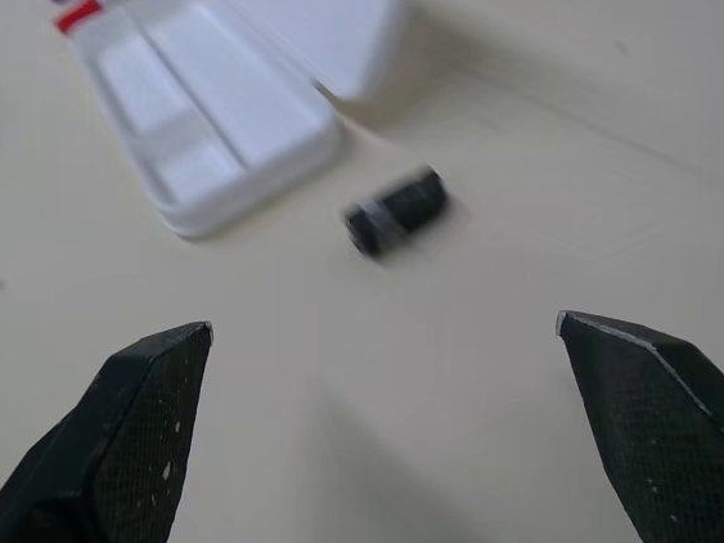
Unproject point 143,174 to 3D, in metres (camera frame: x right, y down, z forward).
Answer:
(-0.099, -0.044, 0.224)

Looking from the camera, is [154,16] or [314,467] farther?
[154,16]

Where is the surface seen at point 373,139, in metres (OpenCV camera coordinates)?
(0.005, -0.060, 0.231)

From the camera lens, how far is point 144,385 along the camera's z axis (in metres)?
0.067

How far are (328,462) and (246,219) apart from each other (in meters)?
0.116

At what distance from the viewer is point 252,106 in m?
0.248

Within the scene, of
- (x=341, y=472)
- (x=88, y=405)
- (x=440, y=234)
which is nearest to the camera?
(x=88, y=405)

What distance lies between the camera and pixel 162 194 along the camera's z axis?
0.225m

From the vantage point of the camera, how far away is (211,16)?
30.6 cm

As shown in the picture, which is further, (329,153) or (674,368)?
(329,153)

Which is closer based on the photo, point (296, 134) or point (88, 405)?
point (88, 405)

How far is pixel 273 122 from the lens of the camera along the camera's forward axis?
24.1 cm

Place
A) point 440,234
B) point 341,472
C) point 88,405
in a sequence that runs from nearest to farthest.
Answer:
point 88,405
point 341,472
point 440,234

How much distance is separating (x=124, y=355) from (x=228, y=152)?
0.583 feet

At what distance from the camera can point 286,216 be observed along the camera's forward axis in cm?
21.4

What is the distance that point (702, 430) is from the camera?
0.211 feet

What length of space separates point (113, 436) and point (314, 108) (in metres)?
0.207

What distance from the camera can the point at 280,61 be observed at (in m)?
0.266

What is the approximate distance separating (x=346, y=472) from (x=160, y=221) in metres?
0.145

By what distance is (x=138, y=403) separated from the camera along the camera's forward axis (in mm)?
65

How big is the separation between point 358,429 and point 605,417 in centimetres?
7.5

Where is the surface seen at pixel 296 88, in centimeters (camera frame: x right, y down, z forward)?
(-3.3, -9.1, 25.3)

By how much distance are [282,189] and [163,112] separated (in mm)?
91
